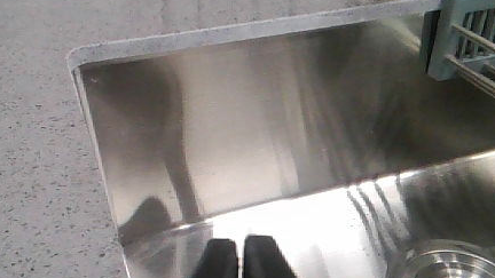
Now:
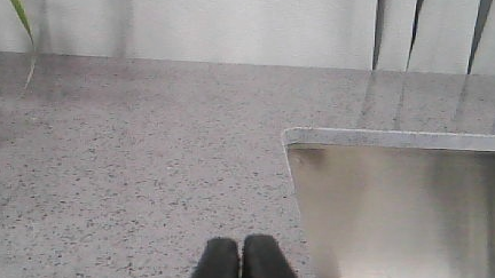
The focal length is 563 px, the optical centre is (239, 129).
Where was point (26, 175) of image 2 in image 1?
out of view
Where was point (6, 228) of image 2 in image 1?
out of view
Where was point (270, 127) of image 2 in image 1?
[54, 50]
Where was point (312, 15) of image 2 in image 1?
out of view
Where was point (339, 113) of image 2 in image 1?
[129, 22]
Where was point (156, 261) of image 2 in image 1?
out of view
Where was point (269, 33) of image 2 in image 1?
out of view
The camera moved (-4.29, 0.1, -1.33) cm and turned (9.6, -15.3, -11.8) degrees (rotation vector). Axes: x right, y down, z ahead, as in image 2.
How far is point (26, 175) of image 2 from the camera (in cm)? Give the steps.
Match in image 1: out of view, so can't triangulate
Depth by eye ≈ 39.2 cm
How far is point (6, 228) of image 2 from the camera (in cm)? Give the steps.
Match in image 1: out of view, so can't triangulate
Depth by eye ≈ 33.4 cm
